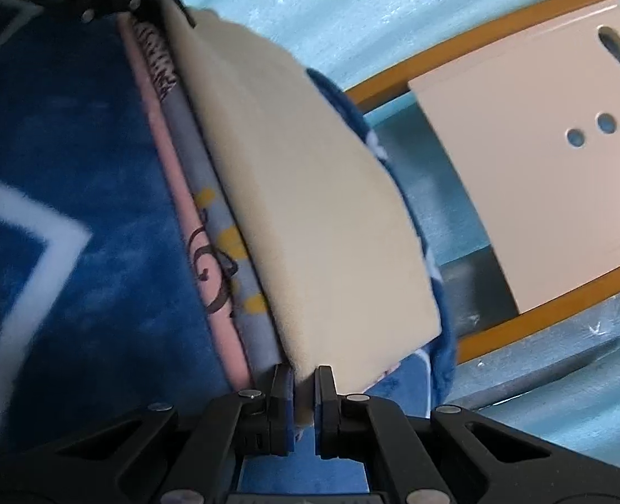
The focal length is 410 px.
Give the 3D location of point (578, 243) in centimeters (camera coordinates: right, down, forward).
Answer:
(29.5, -1.5, 40.7)

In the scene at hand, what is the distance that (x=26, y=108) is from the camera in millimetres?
152

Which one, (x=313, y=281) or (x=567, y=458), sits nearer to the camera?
(x=567, y=458)

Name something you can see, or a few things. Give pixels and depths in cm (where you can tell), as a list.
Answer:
- board (582,164): 41.0 cm
- cream panel (321,219)
- blue fleece (65,198): 15.0 cm

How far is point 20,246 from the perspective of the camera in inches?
5.20

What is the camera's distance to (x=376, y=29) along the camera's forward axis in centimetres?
49.6

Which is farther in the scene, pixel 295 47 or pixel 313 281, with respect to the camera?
pixel 295 47

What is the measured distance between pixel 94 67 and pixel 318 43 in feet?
1.335

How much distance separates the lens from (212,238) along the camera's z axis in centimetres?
17.9

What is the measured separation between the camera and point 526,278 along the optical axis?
43.1cm

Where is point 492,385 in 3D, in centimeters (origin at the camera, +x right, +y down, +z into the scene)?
(22.2, 15.9, 47.0)

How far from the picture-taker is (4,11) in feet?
0.526

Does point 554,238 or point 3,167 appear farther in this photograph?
point 554,238

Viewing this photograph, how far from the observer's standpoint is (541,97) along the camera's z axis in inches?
16.93

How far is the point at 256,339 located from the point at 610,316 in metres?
0.453

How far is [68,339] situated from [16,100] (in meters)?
0.111

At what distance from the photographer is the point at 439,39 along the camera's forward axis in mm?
472

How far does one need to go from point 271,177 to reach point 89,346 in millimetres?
102
